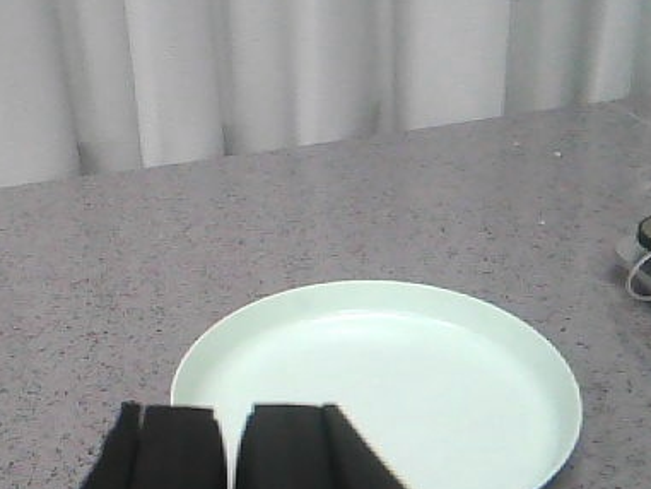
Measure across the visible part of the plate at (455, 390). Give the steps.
Real size ≈ 18.4 cm
Edges: (187, 354), (577, 438)
Apparent size = √((577 − 187)² + (438 − 354)²) = 399 px
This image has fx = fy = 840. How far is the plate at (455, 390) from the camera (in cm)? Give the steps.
Distance = focal length × real size / apparent size = 840 × 18.4 / 399 = 38.7 cm
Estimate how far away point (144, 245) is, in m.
0.586
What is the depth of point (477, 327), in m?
0.437
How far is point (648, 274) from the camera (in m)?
0.455
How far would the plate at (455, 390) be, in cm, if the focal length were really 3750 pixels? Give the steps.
Distance = focal length × real size / apparent size = 3750 × 18.4 / 399 = 172.9 cm
